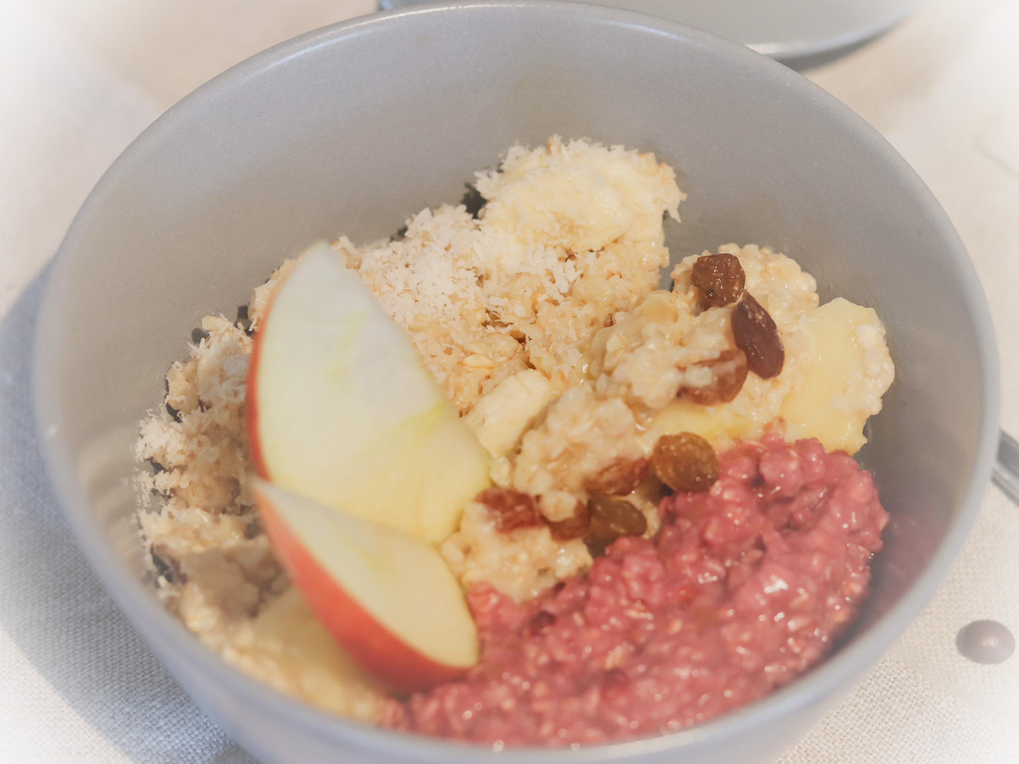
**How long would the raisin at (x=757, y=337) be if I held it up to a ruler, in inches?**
0.6 inches

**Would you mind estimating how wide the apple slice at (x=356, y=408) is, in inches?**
1.2 inches

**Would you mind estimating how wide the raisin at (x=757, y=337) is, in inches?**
0.3 inches

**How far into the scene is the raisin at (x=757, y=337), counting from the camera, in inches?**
9.0 inches

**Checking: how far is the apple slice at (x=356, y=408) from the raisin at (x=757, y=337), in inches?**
2.7 inches

